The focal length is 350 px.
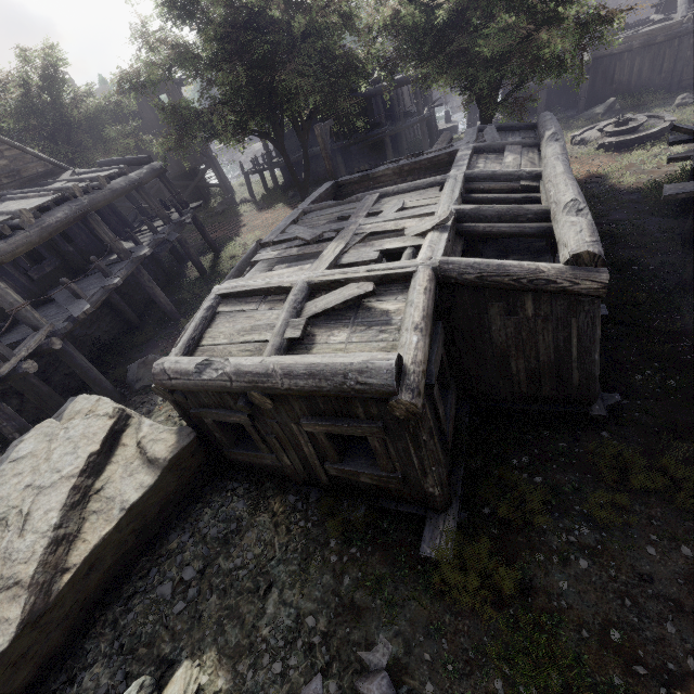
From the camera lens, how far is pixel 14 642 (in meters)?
4.30

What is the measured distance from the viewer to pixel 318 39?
49.8ft

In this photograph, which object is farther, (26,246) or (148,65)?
(148,65)

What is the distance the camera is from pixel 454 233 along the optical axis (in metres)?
6.81

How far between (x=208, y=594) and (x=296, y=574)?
1.51 metres

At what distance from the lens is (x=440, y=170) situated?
10719mm

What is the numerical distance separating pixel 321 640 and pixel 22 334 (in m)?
10.7

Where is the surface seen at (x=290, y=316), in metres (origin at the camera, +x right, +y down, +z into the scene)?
(-0.97, -0.53, 5.93)

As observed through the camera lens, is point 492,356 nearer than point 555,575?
No

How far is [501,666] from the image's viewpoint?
418 centimetres

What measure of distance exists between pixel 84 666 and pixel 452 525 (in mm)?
6053

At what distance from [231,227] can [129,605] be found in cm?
2242

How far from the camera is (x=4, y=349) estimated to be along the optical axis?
317 inches

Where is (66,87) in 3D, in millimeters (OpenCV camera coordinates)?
(-19236, -17822, 23812)

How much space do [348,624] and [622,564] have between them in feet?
12.5

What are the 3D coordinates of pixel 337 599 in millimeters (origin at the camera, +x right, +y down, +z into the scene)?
(-137, 3755, 5168)

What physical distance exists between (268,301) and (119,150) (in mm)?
23580

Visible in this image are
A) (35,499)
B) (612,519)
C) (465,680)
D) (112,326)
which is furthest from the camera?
(112,326)

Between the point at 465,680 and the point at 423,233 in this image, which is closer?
the point at 465,680

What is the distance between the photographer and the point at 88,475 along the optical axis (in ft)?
19.6

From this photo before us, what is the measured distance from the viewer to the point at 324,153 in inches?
554

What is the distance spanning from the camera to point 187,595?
18.7 ft

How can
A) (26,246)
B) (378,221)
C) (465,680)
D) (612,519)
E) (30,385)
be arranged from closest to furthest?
(465,680) → (612,519) → (378,221) → (26,246) → (30,385)
